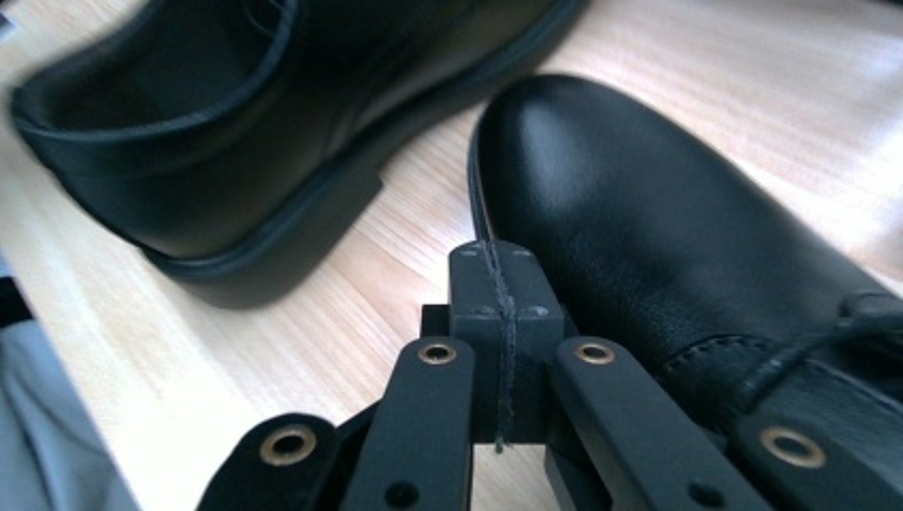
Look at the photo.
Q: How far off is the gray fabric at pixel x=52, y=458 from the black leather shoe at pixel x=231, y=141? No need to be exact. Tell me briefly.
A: Approximately 16 cm.
